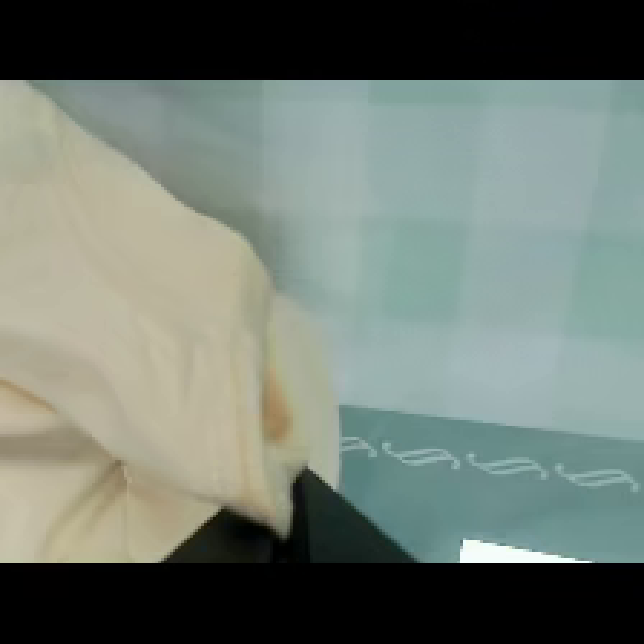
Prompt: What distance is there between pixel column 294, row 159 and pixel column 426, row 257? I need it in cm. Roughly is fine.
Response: 6 centimeters.

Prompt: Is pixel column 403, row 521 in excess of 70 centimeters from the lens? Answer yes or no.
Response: No.

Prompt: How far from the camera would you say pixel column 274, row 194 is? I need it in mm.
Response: 256 millimeters.

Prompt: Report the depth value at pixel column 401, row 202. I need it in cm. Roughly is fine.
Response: 25 centimeters.

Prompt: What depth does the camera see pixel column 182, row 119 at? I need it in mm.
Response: 254 millimeters.

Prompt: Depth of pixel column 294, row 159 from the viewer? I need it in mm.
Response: 250 millimeters.

